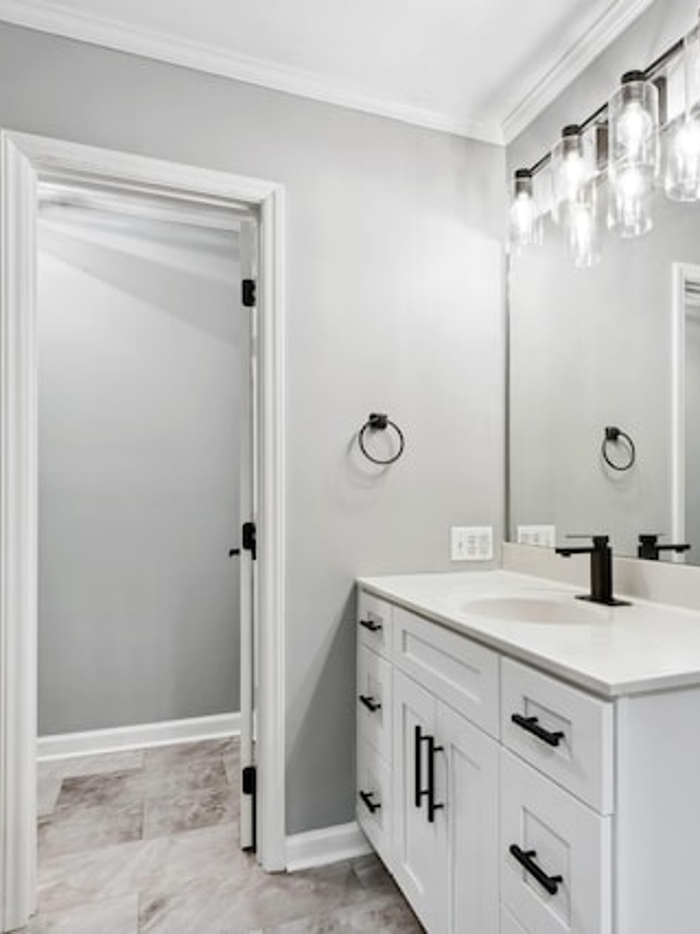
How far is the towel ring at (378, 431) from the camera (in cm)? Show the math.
Opposite edges: (380, 412), (380, 467)
Physical span: about 17.8 cm
Span in pixels = 467 - 412 = 55 px
Focal length: about 630 px
Depth = focal length * physical span / span in pixels = 630 * 17.8 / 55 = 203.9 cm
